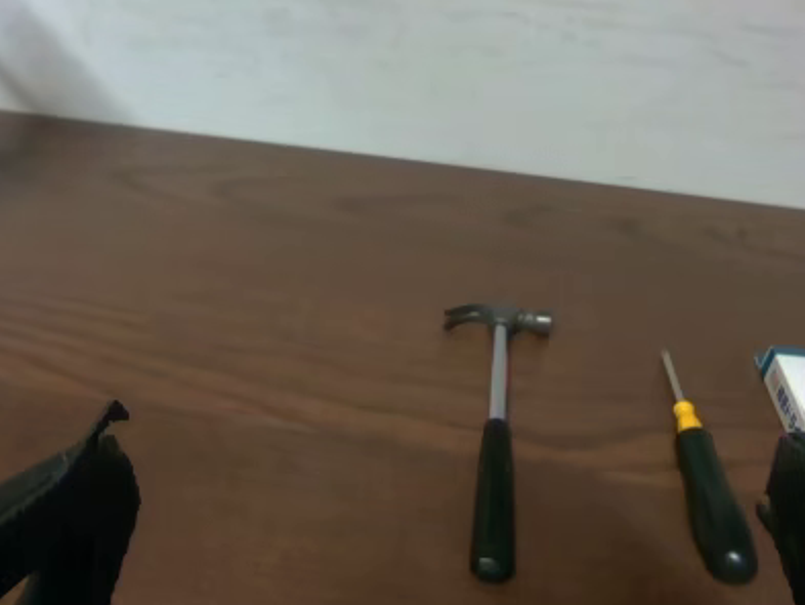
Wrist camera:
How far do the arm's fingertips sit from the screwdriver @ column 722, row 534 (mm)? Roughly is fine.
235 mm
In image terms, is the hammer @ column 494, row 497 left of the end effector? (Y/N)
N
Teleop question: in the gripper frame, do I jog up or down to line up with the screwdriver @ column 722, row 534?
down
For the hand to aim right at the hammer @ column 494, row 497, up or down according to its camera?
down
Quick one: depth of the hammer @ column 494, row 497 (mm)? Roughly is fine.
290 mm
